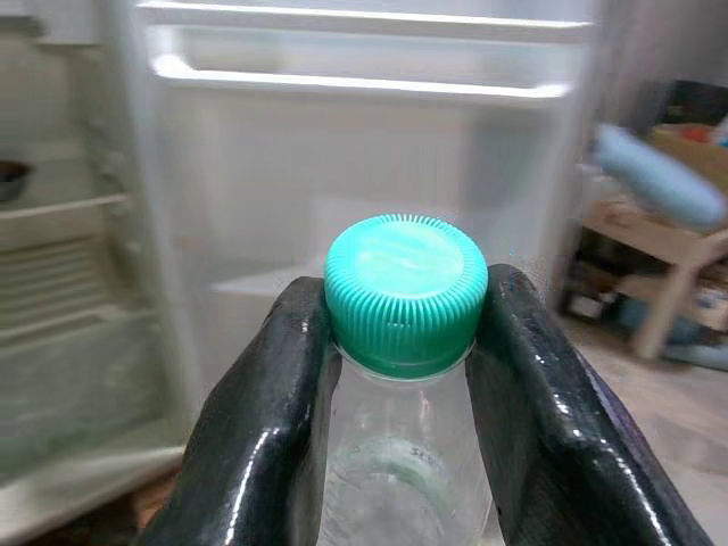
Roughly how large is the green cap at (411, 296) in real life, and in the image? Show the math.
Physical span ≈ 2.8 cm
Edges: (324, 281), (480, 309)
Apparent span = √((480 - 324)² + (309 - 281)²) = 158 px
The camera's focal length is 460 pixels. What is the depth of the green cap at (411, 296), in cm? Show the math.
Distance from the camera = focal length · physical span / apparent span = 460 · 2.8 / 158 = 8.2 cm
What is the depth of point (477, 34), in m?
0.35
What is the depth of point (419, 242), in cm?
8.9
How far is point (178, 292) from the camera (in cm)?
48.1
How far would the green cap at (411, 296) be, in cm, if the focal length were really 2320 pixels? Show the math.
Distance from the camera = focal length · physical span / apparent span = 2320 · 2.8 / 158 = 41.1 cm
